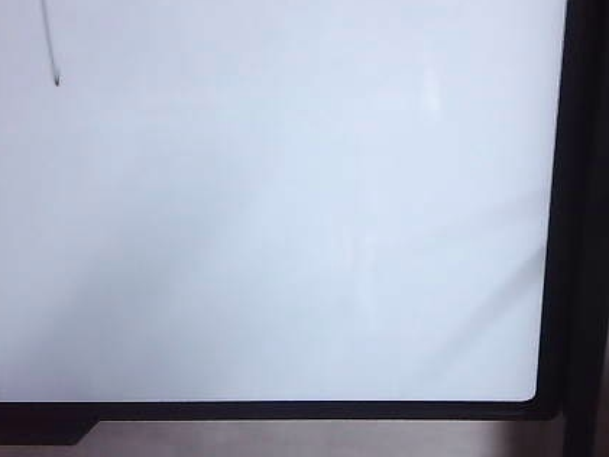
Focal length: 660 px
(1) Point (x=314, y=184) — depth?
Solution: I'd estimate 38.7 centimetres.
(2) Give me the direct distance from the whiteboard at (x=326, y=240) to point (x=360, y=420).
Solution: The distance is about 14.6 centimetres.
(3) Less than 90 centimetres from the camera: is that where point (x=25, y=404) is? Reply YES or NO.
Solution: YES.
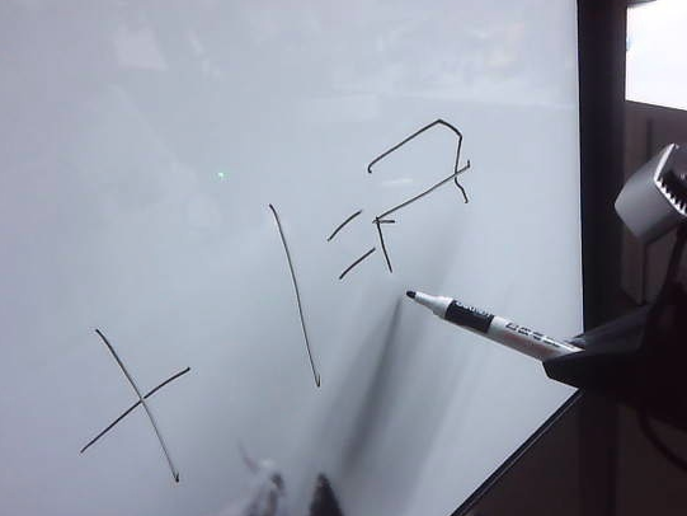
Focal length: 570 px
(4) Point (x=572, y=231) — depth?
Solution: I'd estimate 48.8 centimetres.
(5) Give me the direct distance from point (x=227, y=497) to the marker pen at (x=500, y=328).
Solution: The distance is about 19.0 centimetres.
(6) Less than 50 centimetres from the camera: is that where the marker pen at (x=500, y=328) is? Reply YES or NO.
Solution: YES.
